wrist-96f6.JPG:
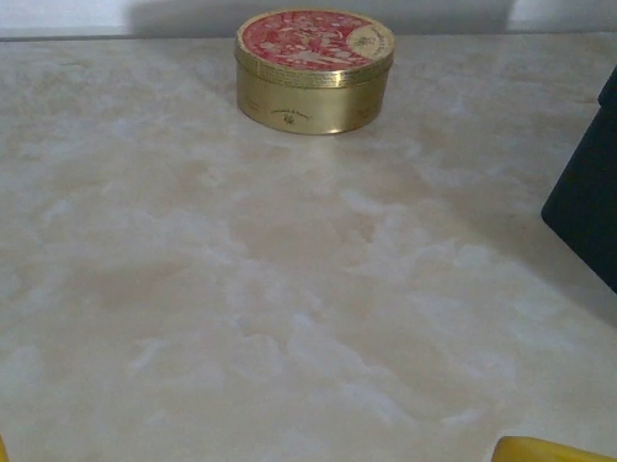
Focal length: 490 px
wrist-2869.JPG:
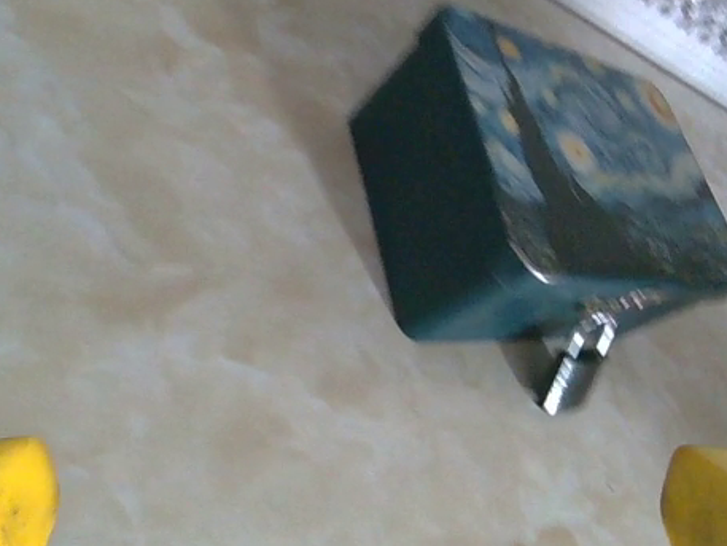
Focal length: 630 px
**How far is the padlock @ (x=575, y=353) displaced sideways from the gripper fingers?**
Right by 97 mm.

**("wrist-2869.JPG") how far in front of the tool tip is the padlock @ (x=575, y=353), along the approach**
162 mm.

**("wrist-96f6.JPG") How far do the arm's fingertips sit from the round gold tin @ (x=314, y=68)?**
238 mm.

